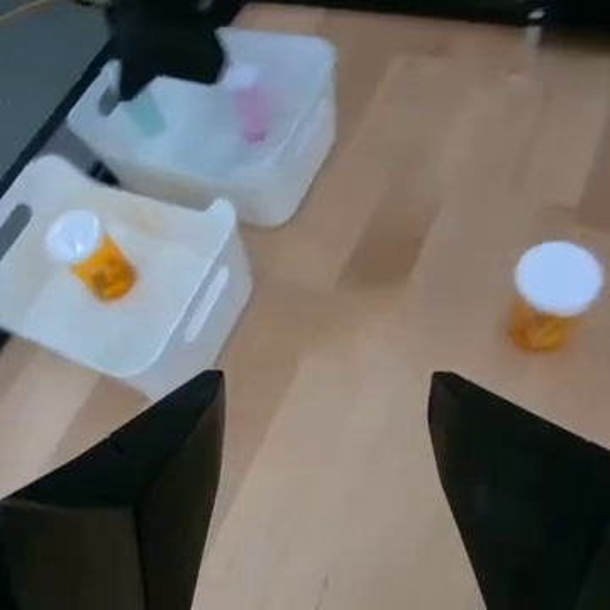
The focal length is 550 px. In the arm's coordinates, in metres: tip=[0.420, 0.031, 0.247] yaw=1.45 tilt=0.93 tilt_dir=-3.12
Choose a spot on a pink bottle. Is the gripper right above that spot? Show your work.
Pink bottle: pixel (249, 105)
Where the gripper would land: (374, 573)
Error right in the picture ≈ -0.070 m
Error up in the picture ≈ 0.358 m
Picture right, in the arm's axes = (cos(yaw), sin(yaw)) = (cos(1.45), sin(1.45)) = (0.121, 0.993)
Picture up, in the arm's axes = (-sin(yaw), cos(yaw)) = (-0.993, 0.121)
Move = error right × picture right + error up × picture up = -0.070 × (0.121, 0.993) + 0.358 × (-0.993, 0.121) = (-0.364, -0.026) m
New position = tip + move = (0.420, 0.031) + (-0.364, -0.026) = (0.056, 0.005) m
Length of the move = √((-0.364)² + (-0.026)²) = 0.365 m
Lined up (within 0.02 m)? 0.365 ≥ 0.02, so no
